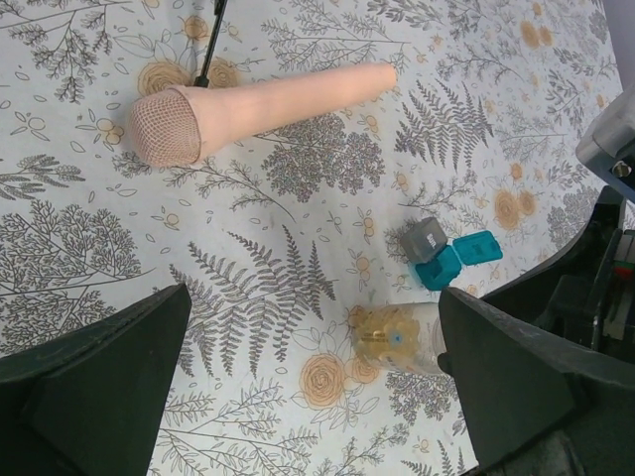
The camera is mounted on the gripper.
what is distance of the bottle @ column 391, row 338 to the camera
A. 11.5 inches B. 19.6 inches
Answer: A. 11.5 inches
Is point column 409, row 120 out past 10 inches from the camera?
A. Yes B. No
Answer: A. Yes
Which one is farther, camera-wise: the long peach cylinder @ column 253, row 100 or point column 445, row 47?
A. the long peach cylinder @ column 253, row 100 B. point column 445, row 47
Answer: B. point column 445, row 47
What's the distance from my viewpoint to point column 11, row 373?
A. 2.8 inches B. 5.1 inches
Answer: A. 2.8 inches
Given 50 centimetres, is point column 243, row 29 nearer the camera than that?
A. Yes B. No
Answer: A. Yes
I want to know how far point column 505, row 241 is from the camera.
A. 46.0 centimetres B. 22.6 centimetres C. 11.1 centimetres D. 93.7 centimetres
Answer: A. 46.0 centimetres
